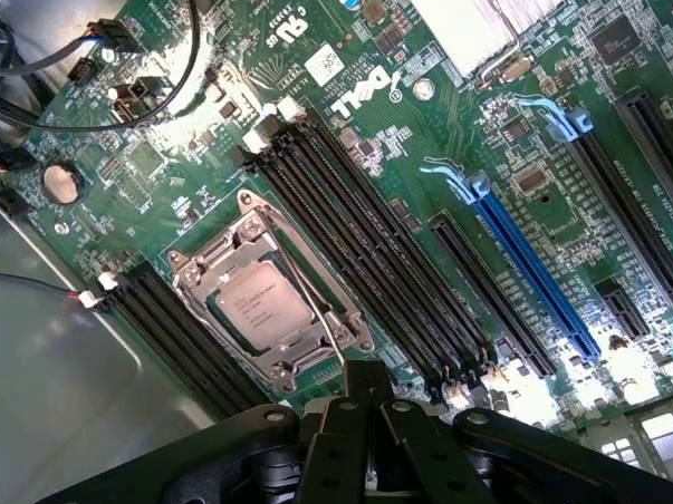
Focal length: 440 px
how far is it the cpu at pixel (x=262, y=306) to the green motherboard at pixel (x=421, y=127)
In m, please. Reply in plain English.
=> It comes to 0.114 m.
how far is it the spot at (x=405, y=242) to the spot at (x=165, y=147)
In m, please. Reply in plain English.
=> It comes to 0.123 m.
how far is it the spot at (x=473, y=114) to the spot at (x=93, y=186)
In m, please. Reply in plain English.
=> It comes to 0.191 m.
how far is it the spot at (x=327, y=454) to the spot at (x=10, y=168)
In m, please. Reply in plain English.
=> It comes to 0.224 m.
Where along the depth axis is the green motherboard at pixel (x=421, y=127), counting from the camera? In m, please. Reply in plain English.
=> I'd say 0.181 m.
